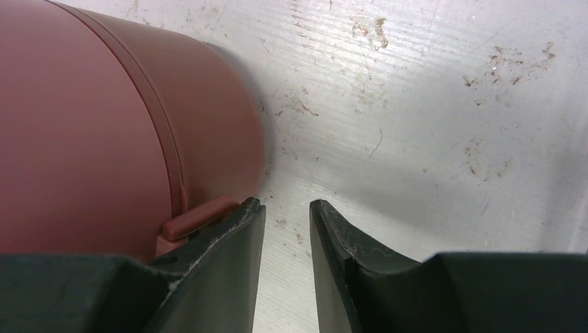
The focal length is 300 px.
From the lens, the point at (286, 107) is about 19.5 cm away.
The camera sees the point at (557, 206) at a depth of 15.3 cm.
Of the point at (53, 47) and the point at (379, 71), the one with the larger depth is the point at (379, 71).
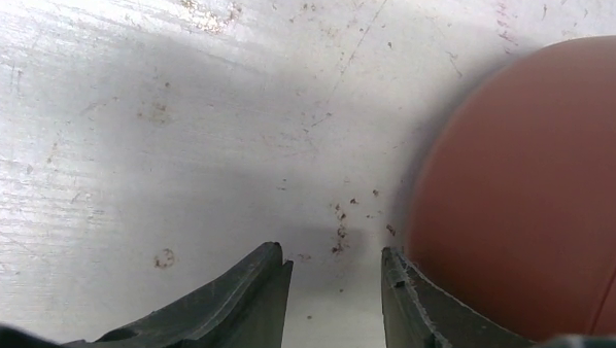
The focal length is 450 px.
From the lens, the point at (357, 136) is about 16.0 cm away.
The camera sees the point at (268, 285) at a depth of 11.6 cm.
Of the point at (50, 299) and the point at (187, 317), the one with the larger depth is the point at (50, 299).
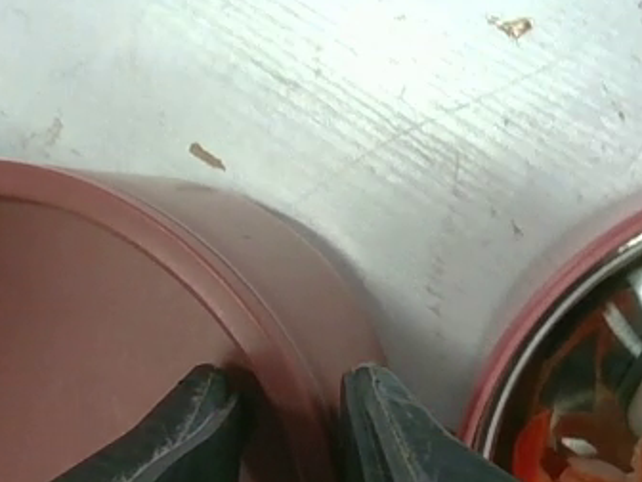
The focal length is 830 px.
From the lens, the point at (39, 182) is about 14.9 cm away.
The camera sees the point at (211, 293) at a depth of 13.9 cm.
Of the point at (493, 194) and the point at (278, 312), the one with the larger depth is the point at (493, 194).
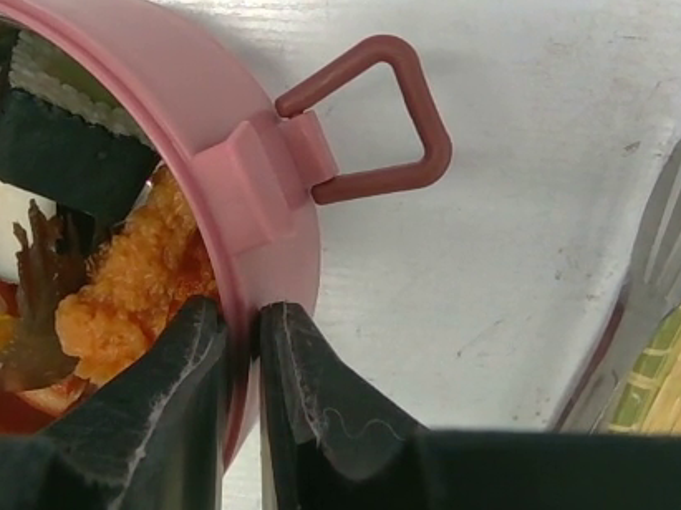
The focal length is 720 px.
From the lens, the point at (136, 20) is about 16.5 cm away.
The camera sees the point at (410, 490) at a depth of 3.8 cm.
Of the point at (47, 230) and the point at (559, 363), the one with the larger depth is the point at (559, 363).
